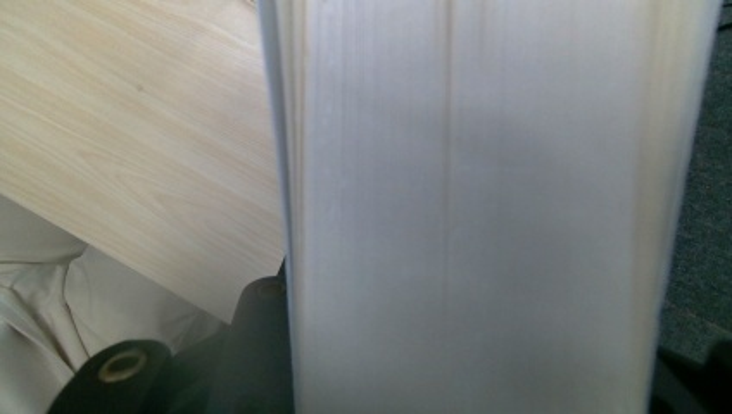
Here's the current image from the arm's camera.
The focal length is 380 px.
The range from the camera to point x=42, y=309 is 41.2cm.
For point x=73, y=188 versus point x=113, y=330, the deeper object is point x=113, y=330.
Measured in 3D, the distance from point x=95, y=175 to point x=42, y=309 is 19.2cm.
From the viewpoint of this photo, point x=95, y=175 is 34.4cm away.
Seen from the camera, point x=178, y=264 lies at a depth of 34.1cm.
